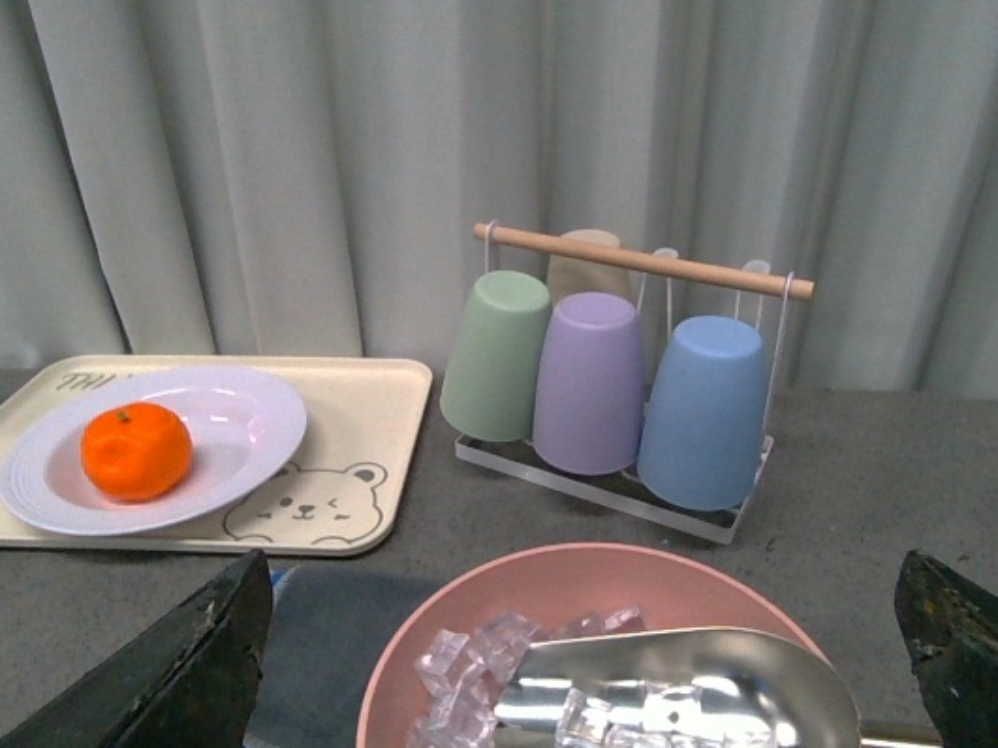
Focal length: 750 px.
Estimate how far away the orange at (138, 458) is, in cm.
55.5
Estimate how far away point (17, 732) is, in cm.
6.6
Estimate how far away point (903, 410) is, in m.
0.681
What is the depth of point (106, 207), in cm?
64.9
